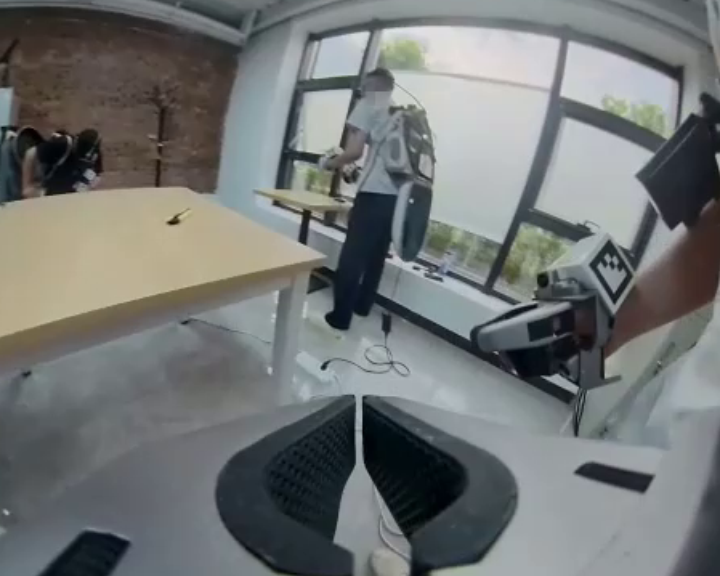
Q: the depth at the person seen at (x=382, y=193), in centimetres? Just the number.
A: 125.4
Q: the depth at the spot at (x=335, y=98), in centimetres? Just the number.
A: 208.1
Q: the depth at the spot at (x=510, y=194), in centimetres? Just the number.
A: 163.3
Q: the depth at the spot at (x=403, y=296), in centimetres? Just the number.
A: 198.7
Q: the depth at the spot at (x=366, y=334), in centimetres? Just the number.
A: 163.2
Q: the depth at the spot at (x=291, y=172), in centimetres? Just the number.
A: 258.2
